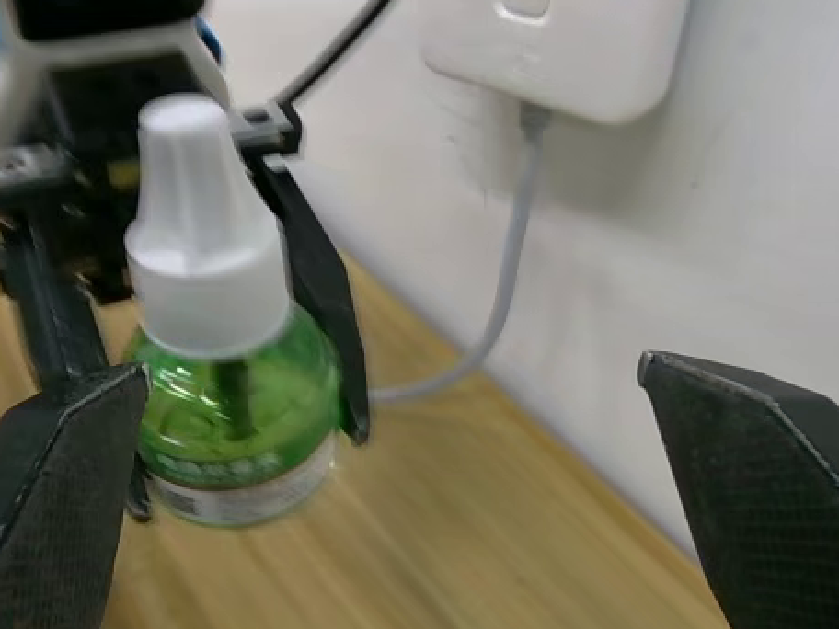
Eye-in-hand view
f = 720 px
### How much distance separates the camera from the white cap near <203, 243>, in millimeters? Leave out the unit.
119

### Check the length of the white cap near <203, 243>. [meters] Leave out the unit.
0.046

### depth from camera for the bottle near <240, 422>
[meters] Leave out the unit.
0.135

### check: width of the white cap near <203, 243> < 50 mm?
Yes.

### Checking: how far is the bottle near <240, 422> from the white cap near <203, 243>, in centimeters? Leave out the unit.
3.6

